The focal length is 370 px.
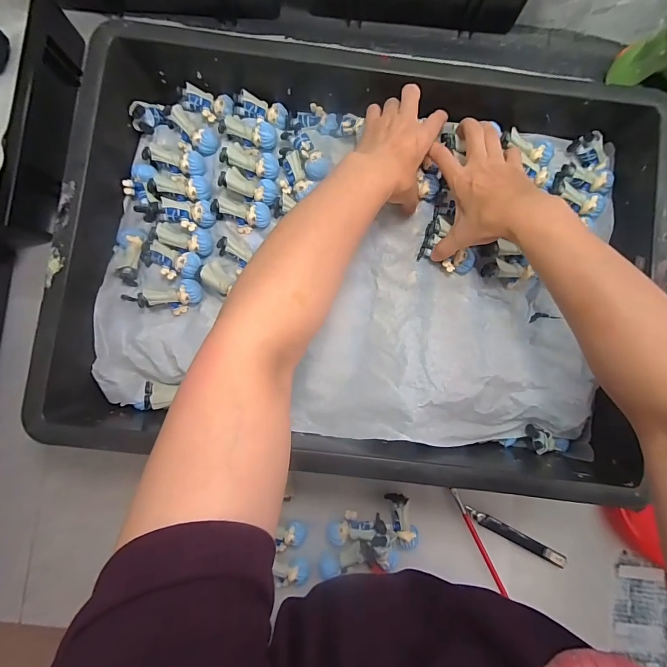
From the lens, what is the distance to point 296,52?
0.370 m

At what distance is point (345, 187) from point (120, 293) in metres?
0.290

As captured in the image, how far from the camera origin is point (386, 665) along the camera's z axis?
20.4 centimetres

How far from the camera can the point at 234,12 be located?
478 mm

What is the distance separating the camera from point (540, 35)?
0.483m

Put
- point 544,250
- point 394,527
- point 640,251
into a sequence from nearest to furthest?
point 544,250 < point 640,251 < point 394,527

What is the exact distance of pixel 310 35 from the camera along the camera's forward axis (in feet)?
1.651

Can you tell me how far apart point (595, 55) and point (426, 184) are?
1.131ft

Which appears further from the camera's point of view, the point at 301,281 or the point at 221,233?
the point at 221,233

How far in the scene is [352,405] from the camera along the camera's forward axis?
1.336 feet

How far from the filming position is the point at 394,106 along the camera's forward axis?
36.3 cm

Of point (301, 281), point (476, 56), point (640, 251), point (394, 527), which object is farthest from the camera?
point (476, 56)

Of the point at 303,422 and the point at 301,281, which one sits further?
the point at 303,422

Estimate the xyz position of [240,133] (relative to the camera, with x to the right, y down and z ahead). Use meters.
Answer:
(-0.102, -0.222, 0.412)

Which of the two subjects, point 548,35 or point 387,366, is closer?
point 387,366

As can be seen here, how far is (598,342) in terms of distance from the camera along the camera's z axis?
272mm

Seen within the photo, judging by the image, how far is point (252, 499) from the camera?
180mm

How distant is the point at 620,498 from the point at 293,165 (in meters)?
0.457

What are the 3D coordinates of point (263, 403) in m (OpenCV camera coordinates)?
(-0.037, 0.038, 0.209)

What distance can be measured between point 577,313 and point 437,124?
0.742ft

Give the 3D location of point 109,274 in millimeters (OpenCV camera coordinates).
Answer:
(-244, -65, 422)

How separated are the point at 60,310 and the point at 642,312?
1.606 ft

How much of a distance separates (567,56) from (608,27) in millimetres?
72
